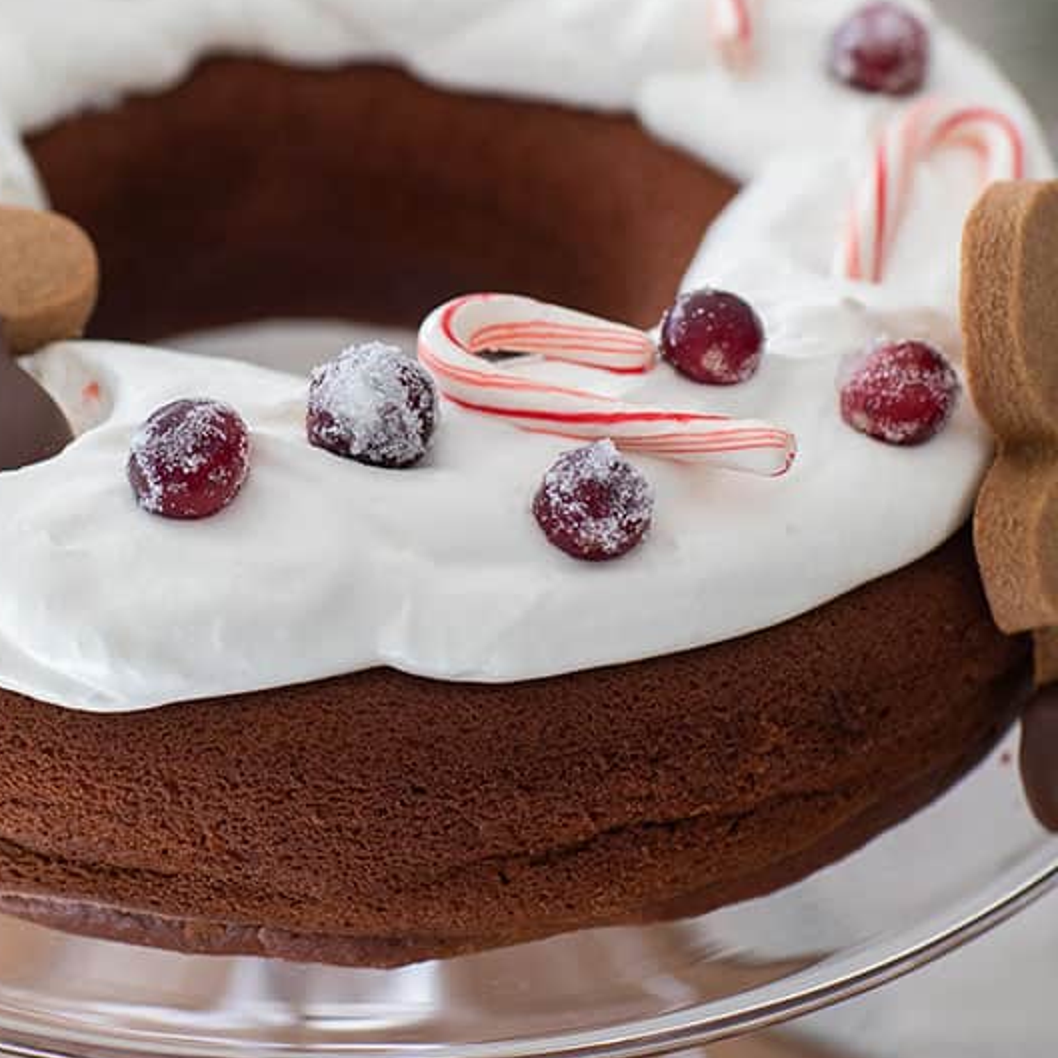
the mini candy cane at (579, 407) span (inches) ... 2.2
